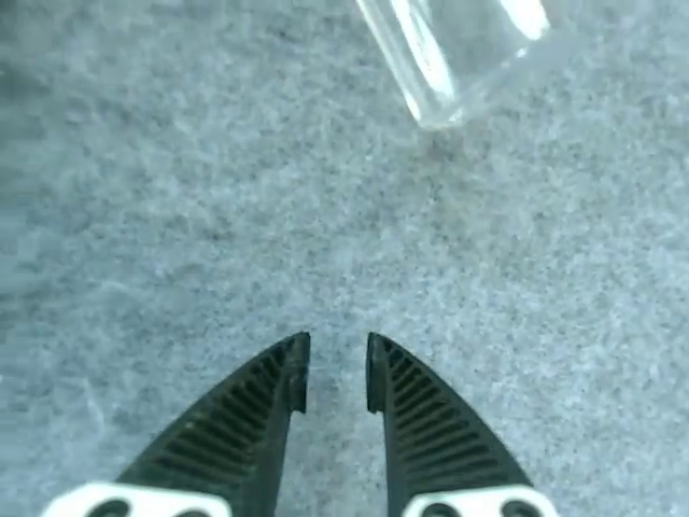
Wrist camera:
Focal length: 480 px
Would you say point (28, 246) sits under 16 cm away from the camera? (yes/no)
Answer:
yes
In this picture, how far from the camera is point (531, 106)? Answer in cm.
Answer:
About 14.5 cm.
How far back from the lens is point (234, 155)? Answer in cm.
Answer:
Depth: 12.8 cm.
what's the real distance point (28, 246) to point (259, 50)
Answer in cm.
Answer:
Estimated: 7.6 cm.
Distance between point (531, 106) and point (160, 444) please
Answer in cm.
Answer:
Estimated: 13.0 cm.
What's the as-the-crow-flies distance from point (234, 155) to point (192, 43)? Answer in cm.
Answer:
Just about 3.1 cm.
